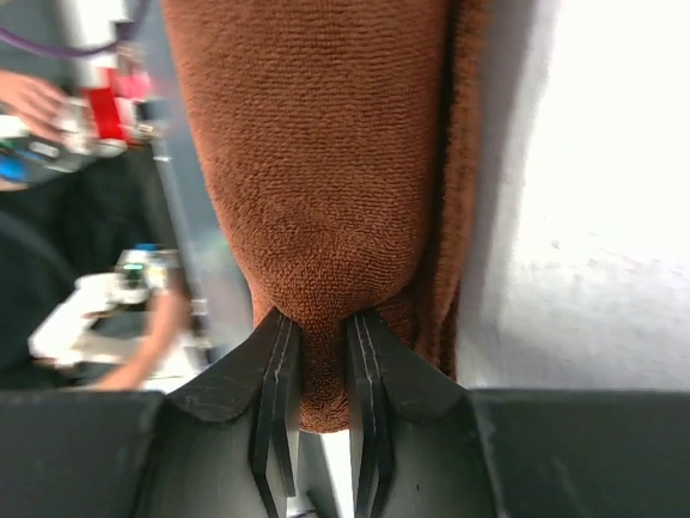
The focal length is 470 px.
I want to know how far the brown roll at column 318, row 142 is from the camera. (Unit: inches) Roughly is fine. The depth is 4 inches.
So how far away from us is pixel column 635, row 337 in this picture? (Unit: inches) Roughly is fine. Estimated at 4 inches.
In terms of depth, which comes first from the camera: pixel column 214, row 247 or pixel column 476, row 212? Pixel column 476, row 212 is nearer the lens.
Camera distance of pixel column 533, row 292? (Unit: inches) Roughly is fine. Depth: 4 inches.
